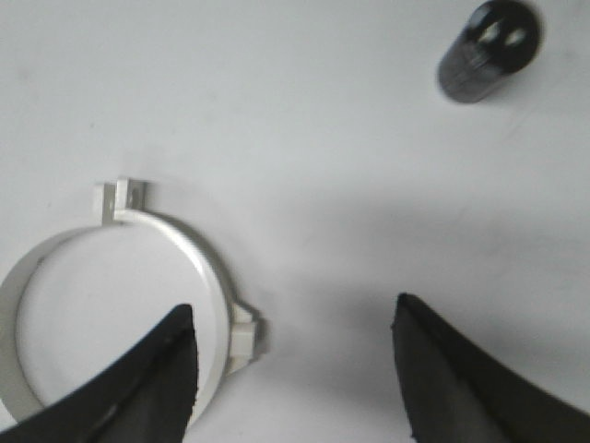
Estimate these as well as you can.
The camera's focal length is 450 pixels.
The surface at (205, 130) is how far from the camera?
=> Approximately 24.4 centimetres.
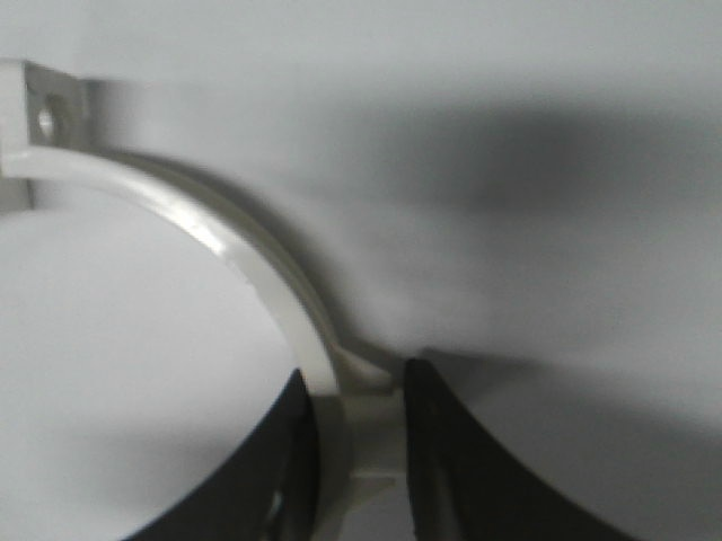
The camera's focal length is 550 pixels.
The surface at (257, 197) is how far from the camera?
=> Approximately 11.7 centimetres.
